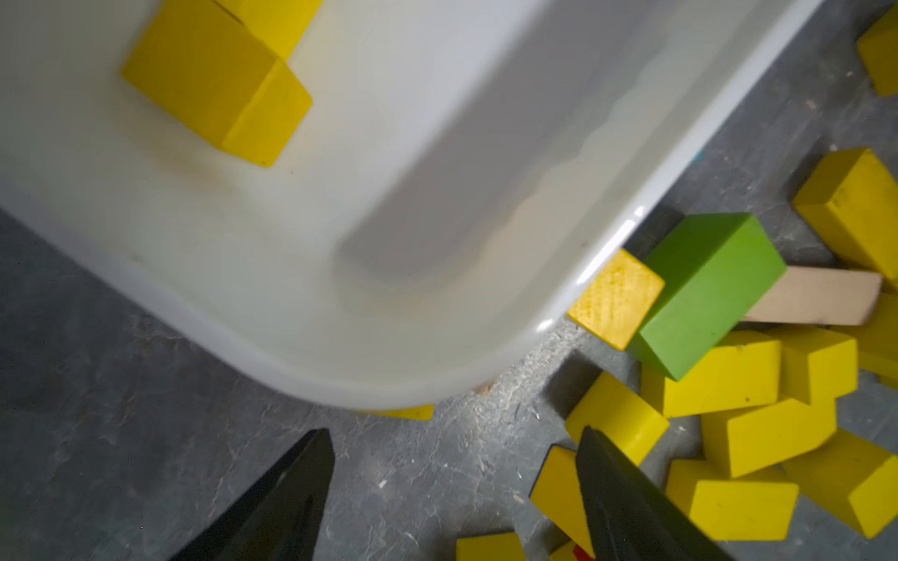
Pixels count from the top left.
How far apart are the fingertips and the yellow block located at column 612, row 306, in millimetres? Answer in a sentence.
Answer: The yellow block located at column 612, row 306 sits 72 millimetres from the gripper's fingertips.
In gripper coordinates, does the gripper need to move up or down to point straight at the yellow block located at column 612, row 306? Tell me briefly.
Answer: Shift up.
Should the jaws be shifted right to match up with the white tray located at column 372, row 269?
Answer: no
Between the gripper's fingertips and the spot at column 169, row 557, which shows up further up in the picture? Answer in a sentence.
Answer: The gripper's fingertips are further up in the picture.
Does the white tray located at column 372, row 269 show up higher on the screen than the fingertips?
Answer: Yes.
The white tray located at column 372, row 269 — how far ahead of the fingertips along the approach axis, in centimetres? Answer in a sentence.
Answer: The remaining forward travel before the fingers are even with the white tray located at column 372, row 269 is 4.7 centimetres.
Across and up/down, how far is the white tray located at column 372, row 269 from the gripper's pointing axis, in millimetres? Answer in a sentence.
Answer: It's 31 millimetres to the left and 34 millimetres up in the gripper's frame.
